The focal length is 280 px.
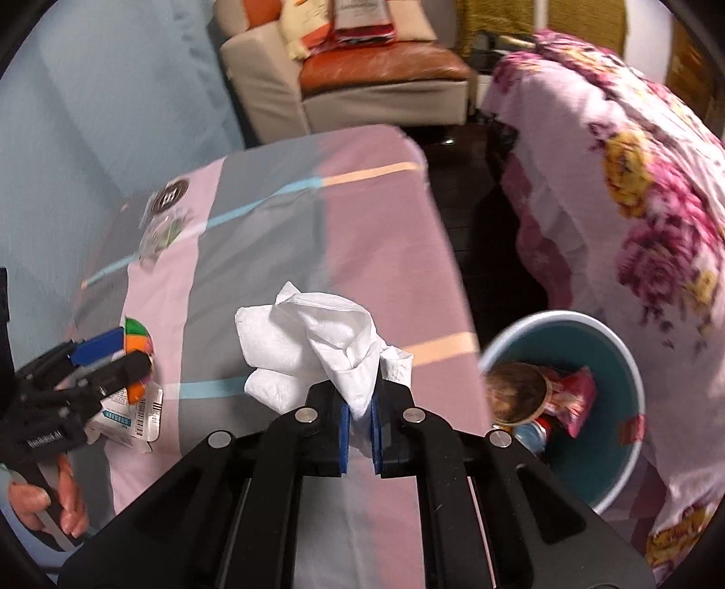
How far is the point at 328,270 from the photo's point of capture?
23.9cm

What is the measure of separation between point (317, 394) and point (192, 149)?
88.6 centimetres

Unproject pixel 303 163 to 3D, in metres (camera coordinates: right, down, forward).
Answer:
(-0.070, -0.165, 0.326)

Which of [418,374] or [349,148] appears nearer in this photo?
[418,374]

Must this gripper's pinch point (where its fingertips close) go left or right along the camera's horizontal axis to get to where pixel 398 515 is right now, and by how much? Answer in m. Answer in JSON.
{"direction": "right", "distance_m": 0.025}

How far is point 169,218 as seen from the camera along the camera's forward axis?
1.058ft

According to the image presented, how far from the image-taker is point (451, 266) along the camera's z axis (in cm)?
22.8

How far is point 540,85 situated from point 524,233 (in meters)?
0.33

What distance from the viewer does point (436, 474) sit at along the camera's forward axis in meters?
0.05

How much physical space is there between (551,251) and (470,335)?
41.7 cm

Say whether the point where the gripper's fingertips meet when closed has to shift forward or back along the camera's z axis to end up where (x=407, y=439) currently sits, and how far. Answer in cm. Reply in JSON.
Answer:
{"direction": "back", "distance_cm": 5.7}

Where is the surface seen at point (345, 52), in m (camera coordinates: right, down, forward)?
(-0.055, -1.022, 0.858)

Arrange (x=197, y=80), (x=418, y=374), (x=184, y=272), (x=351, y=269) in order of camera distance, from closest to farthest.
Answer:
1. (x=418, y=374)
2. (x=351, y=269)
3. (x=184, y=272)
4. (x=197, y=80)

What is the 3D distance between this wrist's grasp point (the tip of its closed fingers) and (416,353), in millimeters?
77

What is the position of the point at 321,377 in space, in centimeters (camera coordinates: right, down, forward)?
(-1.6, 3.7, 11.7)

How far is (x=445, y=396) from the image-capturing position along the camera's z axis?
6.95 inches

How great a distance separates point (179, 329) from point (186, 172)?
0.65 m

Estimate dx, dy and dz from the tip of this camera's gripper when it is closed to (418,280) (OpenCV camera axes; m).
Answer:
(0.048, -0.047, 0.093)

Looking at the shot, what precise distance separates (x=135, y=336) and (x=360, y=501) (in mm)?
184

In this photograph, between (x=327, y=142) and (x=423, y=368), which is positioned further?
(x=327, y=142)

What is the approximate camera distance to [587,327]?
0.22 metres

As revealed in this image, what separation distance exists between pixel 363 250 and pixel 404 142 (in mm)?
195

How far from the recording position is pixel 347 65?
79.0 centimetres

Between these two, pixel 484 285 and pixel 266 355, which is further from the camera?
pixel 484 285

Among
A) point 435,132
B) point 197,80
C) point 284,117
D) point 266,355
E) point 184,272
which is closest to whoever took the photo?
point 266,355

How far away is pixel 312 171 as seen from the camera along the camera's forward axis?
31.3 cm

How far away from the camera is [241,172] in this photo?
34.6cm
